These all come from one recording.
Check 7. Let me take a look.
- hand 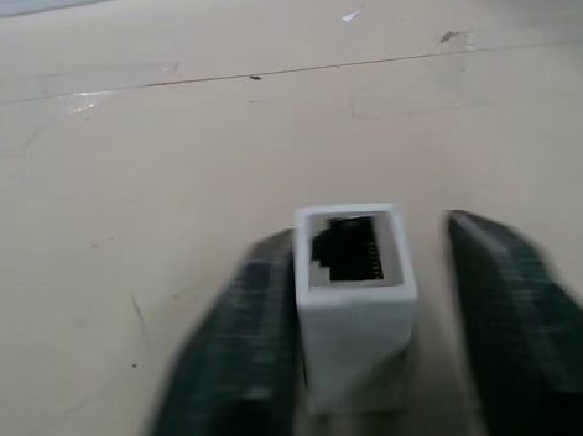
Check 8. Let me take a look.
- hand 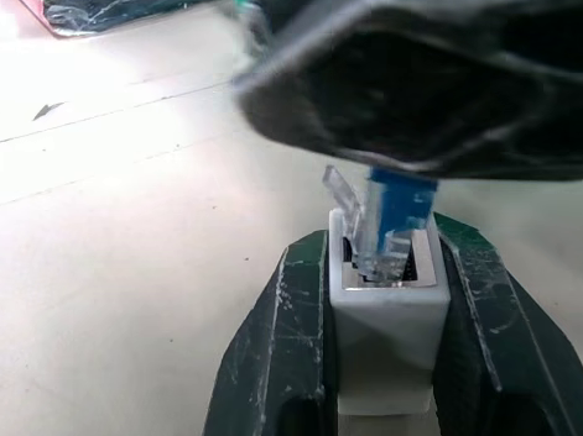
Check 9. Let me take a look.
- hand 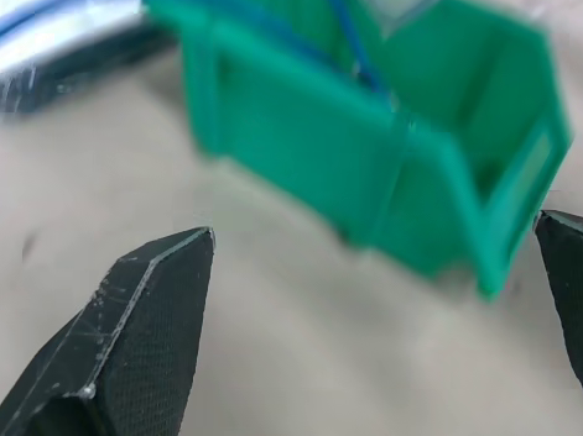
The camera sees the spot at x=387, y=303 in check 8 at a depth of 0.07 m.
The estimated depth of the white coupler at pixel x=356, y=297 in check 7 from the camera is 0.08 m.
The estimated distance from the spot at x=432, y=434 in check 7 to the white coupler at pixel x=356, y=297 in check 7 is 0.03 m.
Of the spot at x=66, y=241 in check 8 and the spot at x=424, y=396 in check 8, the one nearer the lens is the spot at x=424, y=396 in check 8.
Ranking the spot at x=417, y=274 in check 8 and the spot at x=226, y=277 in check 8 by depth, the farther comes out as the spot at x=226, y=277 in check 8.
